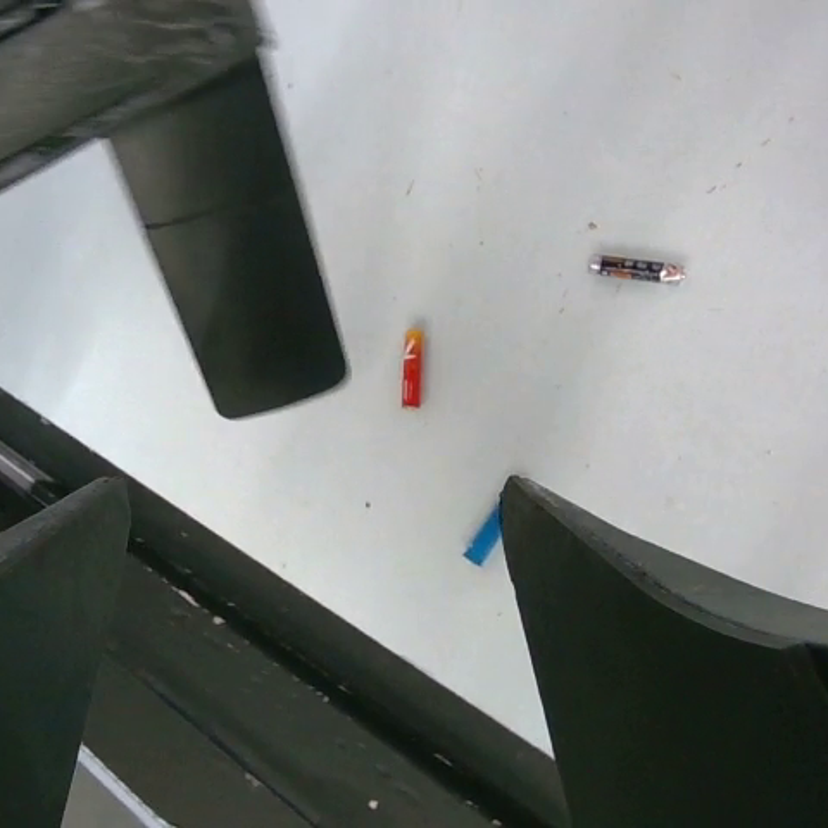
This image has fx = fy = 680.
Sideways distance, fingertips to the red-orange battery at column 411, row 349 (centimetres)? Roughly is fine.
right: 5 cm
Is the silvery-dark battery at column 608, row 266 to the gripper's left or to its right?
right
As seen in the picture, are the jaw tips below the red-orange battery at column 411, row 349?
yes
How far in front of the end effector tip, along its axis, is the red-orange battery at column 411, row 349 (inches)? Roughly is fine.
7 in
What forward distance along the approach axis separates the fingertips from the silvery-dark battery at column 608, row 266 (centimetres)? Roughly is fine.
19 cm
